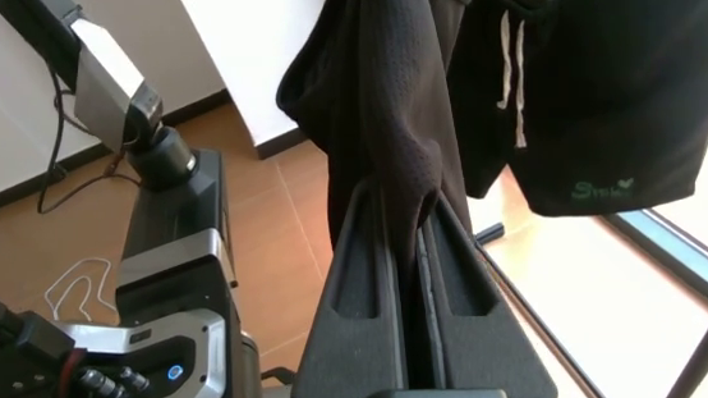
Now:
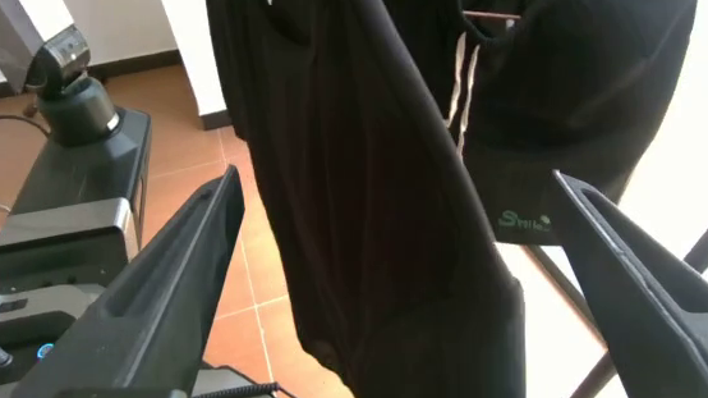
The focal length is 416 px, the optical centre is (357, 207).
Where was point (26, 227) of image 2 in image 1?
[136, 267]
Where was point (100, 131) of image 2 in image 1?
[181, 173]
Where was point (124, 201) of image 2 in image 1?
[214, 231]
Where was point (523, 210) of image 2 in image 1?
[599, 180]
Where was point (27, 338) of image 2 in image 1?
[156, 363]
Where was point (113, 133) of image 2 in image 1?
[193, 173]
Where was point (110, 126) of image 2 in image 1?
[189, 167]
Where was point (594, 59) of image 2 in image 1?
[649, 8]
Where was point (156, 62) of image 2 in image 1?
[209, 104]
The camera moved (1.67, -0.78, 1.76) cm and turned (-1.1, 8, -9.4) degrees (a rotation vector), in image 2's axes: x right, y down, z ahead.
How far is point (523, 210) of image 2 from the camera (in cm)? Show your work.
Same point in image 1: (599, 180)
Lens distortion: small
With the camera's turn undone = (599, 180) rotated by (1.1, -8, 9.4) degrees = (529, 207)
Shift in x = 529 - 523 = 6 px, too small to triangulate
Depth by eye ~ 63.4 cm
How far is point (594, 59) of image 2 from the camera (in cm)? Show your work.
Same point in image 1: (649, 8)
Lens distortion: too large to triangulate
Depth by eye ~ 45.4 cm
